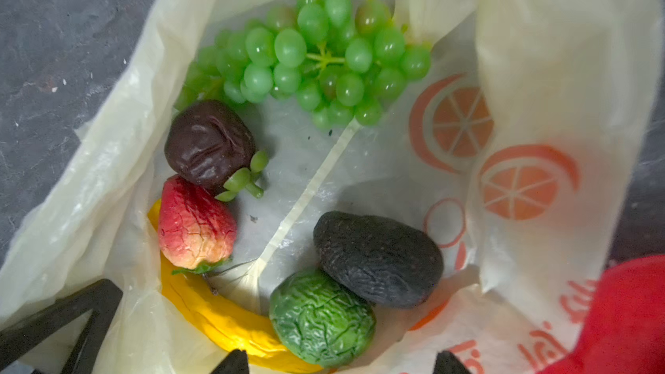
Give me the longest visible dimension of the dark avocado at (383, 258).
3.2 inches

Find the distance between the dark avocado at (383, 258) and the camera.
6.0 inches

